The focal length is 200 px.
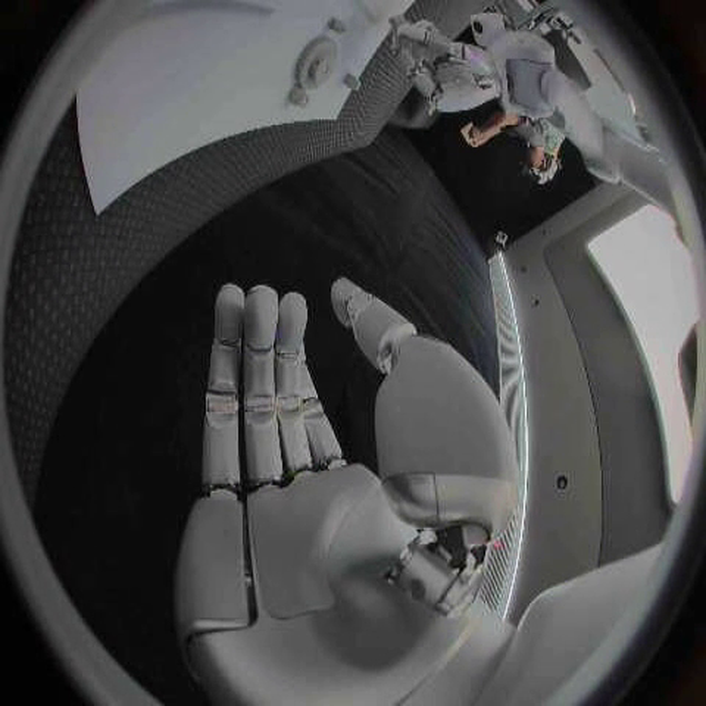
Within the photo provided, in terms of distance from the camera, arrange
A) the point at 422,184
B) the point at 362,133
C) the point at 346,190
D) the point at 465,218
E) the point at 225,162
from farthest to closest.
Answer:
the point at 465,218, the point at 422,184, the point at 346,190, the point at 362,133, the point at 225,162

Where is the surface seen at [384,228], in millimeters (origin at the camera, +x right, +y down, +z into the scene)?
(207, -543, 1005)

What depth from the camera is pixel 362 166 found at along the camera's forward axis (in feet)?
3.412

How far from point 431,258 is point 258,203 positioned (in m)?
1.102

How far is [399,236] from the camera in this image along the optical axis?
1069 millimetres

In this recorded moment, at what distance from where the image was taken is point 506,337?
68.64 inches

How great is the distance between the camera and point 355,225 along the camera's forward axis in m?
0.881

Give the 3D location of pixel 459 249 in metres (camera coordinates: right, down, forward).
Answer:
(1.066, -0.781, 1.617)

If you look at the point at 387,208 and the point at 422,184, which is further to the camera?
the point at 422,184

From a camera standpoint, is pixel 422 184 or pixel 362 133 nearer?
pixel 362 133

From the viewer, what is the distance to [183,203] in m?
0.148

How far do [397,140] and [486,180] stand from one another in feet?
3.969

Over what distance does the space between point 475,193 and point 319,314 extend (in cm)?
257.1

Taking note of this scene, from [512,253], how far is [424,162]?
1578mm

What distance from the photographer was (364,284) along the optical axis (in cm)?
82.9

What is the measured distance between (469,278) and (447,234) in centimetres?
39.0

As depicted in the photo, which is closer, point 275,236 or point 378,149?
point 275,236

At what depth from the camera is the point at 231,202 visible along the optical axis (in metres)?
0.222

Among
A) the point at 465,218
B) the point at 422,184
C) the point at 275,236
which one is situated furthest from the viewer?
the point at 465,218

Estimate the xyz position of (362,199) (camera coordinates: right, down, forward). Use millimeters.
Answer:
(85, -663, 958)

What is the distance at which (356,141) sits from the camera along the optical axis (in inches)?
17.10

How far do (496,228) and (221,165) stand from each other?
3.179 meters

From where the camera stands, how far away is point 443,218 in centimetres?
156.9
